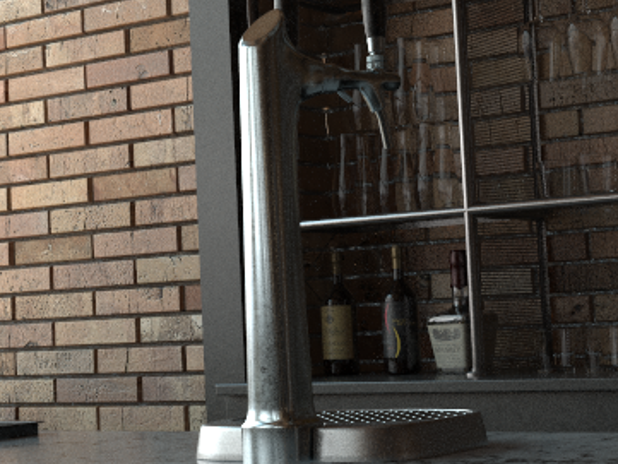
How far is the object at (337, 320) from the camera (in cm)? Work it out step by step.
Edges: (332, 252), (341, 375)
Actual span ~ 29.8 cm
Span in pixels = sqrt((341 - 332)**2 + (375 - 252)**2) = 123 px
Focal length ~ 1520 px
Depth = focal length * actual span / span in pixels = 1520 * 29.8 / 123 = 368.3 cm
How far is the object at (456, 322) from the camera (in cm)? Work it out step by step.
Edges: (461, 249), (461, 373)
Actual span ~ 28.2 cm
Span in pixels = 373 - 249 = 124 px
Depth = focal length * actual span / span in pixels = 1520 * 28.2 / 124 = 345.7 cm
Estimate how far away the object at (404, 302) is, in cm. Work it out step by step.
Edges: (397, 246), (403, 374)
Actual span ~ 29.8 cm
Span in pixels = sqrt((403 - 397)**2 + (374 - 246)**2) = 128 px
Depth = focal length * actual span / span in pixels = 1520 * 29.8 / 128 = 353.9 cm
